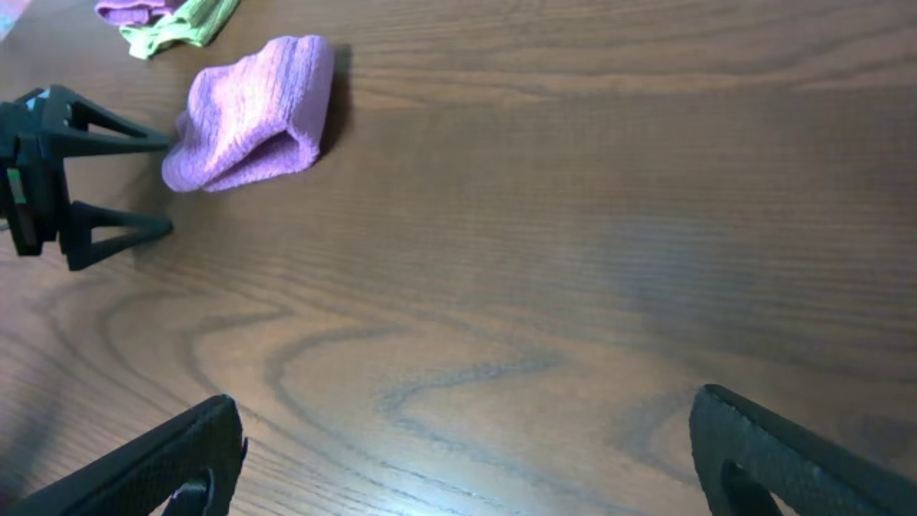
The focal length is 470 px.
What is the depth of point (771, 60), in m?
0.284
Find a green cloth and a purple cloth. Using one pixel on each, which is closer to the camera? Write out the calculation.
Green cloth: pixel (192, 26), depth ≈ 51.2 cm
Purple cloth: pixel (252, 119), depth ≈ 36.1 cm
Compare the depths: 36.1 < 51.2
Closer to the camera: purple cloth
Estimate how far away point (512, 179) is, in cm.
31.7
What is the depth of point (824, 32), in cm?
27.9
